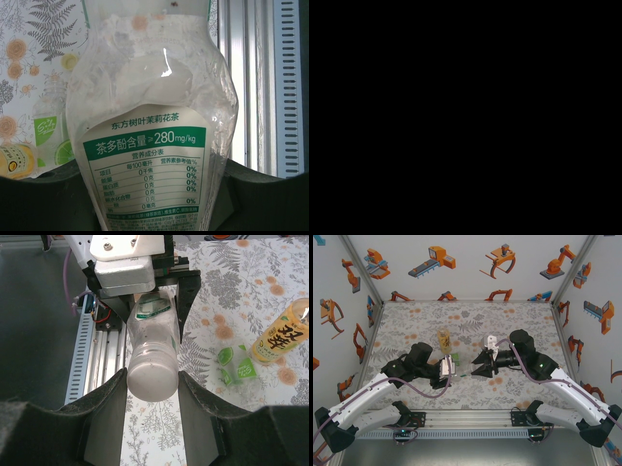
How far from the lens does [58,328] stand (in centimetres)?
52.0

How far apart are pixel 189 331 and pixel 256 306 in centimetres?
20.5

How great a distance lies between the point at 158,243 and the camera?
0.125 metres

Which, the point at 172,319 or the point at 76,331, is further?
the point at 76,331

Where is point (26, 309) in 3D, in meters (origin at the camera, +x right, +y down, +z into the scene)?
(-0.379, -0.120, 0.554)

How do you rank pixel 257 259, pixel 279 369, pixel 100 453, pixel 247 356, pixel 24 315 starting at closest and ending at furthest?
1. pixel 100 453
2. pixel 247 356
3. pixel 279 369
4. pixel 24 315
5. pixel 257 259

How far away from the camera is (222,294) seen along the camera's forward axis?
545 mm

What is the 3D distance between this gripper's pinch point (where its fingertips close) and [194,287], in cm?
9.9

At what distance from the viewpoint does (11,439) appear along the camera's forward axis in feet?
0.110

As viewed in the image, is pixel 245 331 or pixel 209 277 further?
pixel 209 277

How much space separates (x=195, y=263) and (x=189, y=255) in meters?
0.041

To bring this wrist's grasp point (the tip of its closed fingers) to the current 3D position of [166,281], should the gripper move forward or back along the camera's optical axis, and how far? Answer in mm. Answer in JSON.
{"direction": "forward", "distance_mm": 48}

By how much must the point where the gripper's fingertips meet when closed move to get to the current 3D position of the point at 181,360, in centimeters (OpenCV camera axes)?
(6.5, 0.8, 31.4)

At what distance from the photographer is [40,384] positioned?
1.484 feet

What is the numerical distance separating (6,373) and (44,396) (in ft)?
0.417

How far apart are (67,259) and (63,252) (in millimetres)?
309

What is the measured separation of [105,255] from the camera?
0.134 metres

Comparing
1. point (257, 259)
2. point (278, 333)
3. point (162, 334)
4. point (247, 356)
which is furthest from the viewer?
point (257, 259)

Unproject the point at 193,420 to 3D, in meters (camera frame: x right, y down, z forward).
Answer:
(0.019, 0.035, 0.093)

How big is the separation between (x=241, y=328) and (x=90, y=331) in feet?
1.316

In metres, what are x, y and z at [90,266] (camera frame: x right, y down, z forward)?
(-0.139, -0.179, 0.403)

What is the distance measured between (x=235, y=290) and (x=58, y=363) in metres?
0.525

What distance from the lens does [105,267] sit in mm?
133

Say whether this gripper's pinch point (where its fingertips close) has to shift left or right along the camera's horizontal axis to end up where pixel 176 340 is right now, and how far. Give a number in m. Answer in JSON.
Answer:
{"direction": "right", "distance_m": 0.024}

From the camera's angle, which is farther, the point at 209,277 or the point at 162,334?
the point at 209,277

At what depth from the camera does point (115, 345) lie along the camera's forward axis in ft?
1.606

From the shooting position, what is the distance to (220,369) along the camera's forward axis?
0.450 meters
